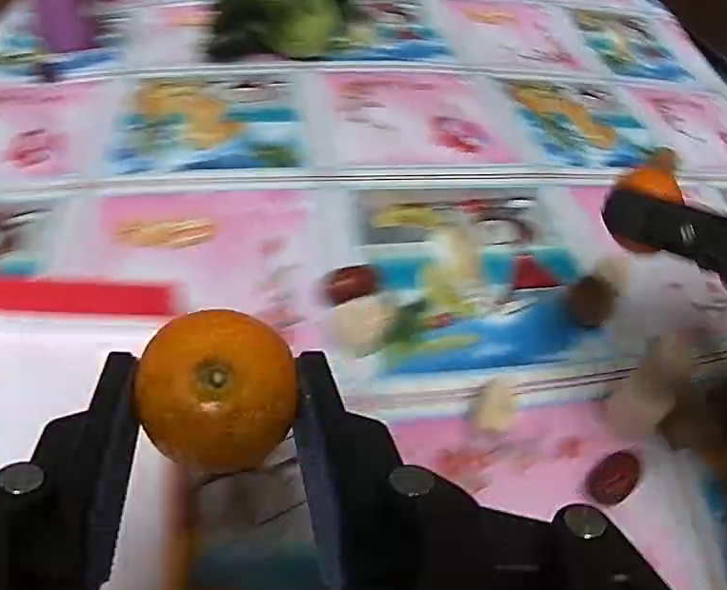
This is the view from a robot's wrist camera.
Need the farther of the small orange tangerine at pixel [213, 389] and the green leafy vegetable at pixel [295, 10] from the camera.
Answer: green leafy vegetable
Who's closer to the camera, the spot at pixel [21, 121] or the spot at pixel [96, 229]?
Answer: spot at pixel [96, 229]
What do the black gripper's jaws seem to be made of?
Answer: Plastic, possibly with metal screws
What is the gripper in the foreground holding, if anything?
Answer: It is holding a round orange citrus fruit between its two jaws.
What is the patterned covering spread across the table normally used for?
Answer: Protecting and decorating a table
